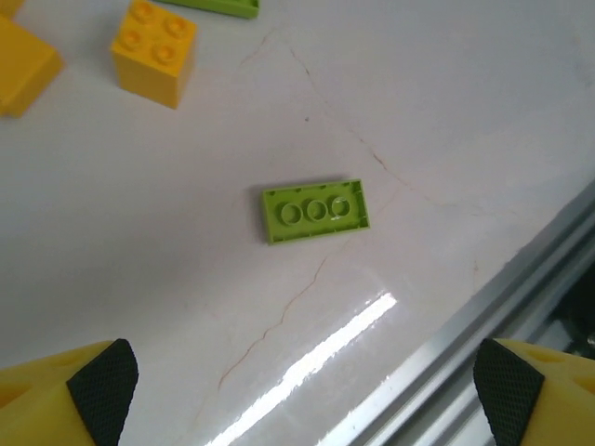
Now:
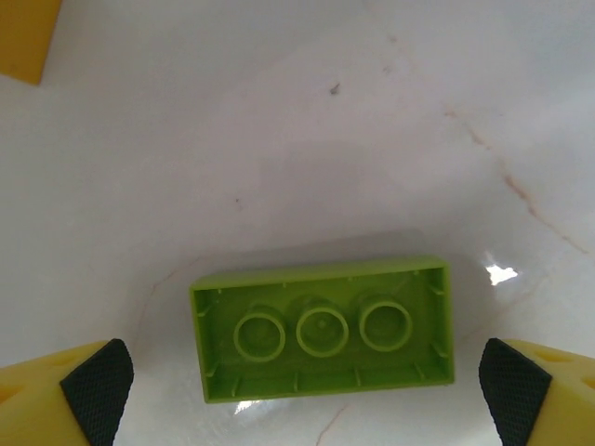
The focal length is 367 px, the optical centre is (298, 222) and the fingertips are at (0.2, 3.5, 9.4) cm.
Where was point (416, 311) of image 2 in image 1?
[352, 200]
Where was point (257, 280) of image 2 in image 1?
[291, 186]
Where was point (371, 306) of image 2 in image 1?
[335, 199]
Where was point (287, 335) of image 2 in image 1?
[303, 213]
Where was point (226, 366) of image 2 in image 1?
[276, 232]
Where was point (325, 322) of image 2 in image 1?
[318, 206]
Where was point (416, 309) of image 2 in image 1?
[351, 200]
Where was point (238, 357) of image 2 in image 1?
[281, 227]
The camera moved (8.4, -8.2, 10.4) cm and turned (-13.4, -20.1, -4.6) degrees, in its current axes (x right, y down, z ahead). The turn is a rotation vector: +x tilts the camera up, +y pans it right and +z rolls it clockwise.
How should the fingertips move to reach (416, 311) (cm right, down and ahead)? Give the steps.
In image 1: (352, 200)
Lens distortion: small
With the camera's turn undone = (352, 200) rotated by (13.4, 20.1, 4.6) degrees = (509, 112)
Parallax in y = 112 - 311 = -199 px
Pixels from centre = 112 - 222 = -110 px
Depth = (focal length * move down - pixels from centre * move ahead) / parallax = (367 * (-8.2) - (-110) * 10.4) / (-199) = (-3009.4 - (-1144)) / (-199) = -1865.4 / (-199) = 9.4 cm
Right of the camera = (x - centre x) * depth / focal length = (416 - 298) * 9.4 / 367 = 3.0 cm
Down from the camera = (y - centre y) * depth / focal length = (311 - 222) * 9.4 / 367 = 2.3 cm
From the fingertips = (right, down, depth) - fingertips = (3.0, 2.3, 9.4) - (0.2, 3.5, 9.4) = (2.8, -1.2, 0.0) cm
Between the fingers? maybe
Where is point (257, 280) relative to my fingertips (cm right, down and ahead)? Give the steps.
In image 1: (291, 186)
Lens distortion: small
With the camera's turn undone = (291, 186) rotated by (13.4, 20.1, 4.6) degrees = (435, 95)
Parallax in y = 95 - 280 = -185 px
Pixels from centre = 95 - 222 = -127 px
Depth = (focal length * move down - pixels from centre * move ahead) / parallax = (367 * (-8.2) - (-127) * 10.4) / (-185) = (-3009.4 - (-1320.8)) / (-185) = -1688.6 / (-185) = 9.1 cm
Right of the camera = (x - centre x) * depth / focal length = (257 - 298) * 9.1 / 367 = -1.0 cm
Down from the camera = (y - centre y) * depth / focal length = (280 - 222) * 9.1 / 367 = 1.4 cm
From the fingertips = (right, down, depth) - fingertips = (-1.0, 1.4, 9.1) - (0.2, 3.5, 9.4) = (-1.2, -2.1, -0.3) cm
Between the fingers? no
